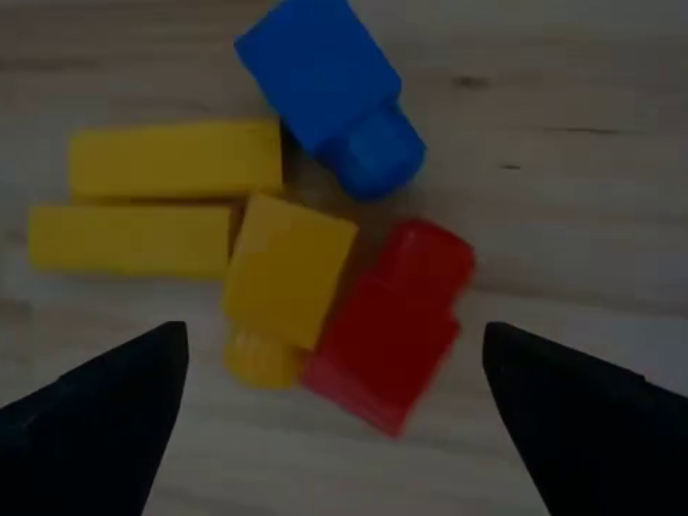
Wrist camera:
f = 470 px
Operator: Would a person facing the camera see the red brick seen at (390, 323) to the left of the yellow brick seen at (284, 280)?
Robot: yes
Operator: Which of the yellow brick seen at (284, 280) or the red brick seen at (390, 323) does not have the other one to its right, from the camera's view?
Robot: the red brick
